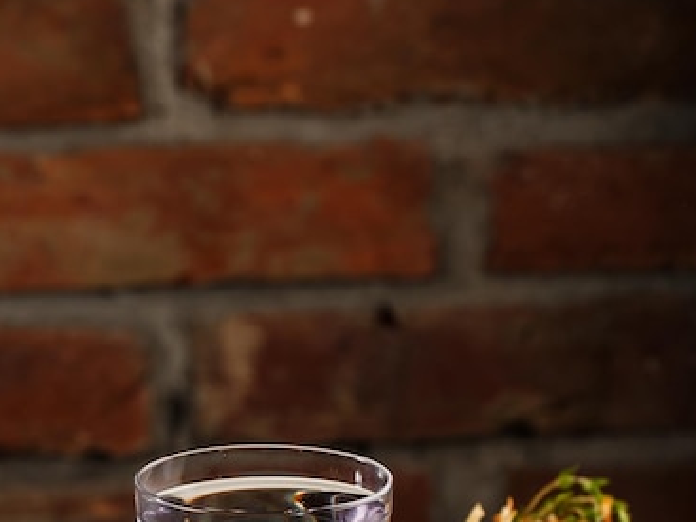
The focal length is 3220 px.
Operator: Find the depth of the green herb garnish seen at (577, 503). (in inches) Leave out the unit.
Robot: 43.3
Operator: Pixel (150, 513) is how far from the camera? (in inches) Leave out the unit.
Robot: 33.8
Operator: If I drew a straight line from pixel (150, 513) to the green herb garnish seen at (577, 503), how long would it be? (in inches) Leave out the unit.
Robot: 10.9
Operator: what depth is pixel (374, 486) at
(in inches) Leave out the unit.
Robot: 34.6
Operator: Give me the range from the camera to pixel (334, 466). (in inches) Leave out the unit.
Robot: 35.3
